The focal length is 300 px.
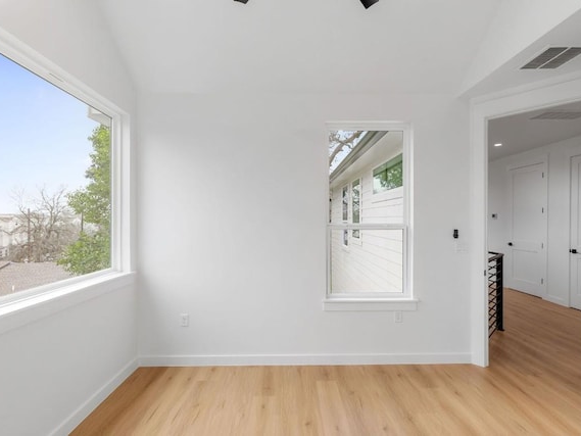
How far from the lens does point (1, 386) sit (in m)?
1.57

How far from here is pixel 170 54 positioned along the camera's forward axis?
2.66 m

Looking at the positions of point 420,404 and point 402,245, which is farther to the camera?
point 402,245

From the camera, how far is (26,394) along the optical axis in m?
1.71

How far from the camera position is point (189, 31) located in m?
2.50

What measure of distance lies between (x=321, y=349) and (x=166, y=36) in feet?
10.1

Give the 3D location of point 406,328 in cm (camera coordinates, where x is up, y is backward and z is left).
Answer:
(-106, -290, -112)

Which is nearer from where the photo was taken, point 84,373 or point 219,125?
point 84,373

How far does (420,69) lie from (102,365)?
3609 millimetres

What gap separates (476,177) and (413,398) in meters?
2.01

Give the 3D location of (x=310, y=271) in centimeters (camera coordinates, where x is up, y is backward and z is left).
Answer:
(-51, -292, -20)

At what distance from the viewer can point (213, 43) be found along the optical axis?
258 centimetres

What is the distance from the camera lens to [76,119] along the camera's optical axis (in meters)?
2.31

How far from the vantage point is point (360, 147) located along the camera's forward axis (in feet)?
10.1

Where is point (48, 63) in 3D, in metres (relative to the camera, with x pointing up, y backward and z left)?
(0.96, -1.93, 1.50)

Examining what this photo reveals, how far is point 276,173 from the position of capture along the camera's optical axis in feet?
9.57

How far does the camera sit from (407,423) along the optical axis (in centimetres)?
207

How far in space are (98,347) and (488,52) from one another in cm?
384

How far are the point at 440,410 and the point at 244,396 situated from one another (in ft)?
4.79

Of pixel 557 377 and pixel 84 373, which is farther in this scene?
pixel 557 377

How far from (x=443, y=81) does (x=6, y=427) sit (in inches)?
153
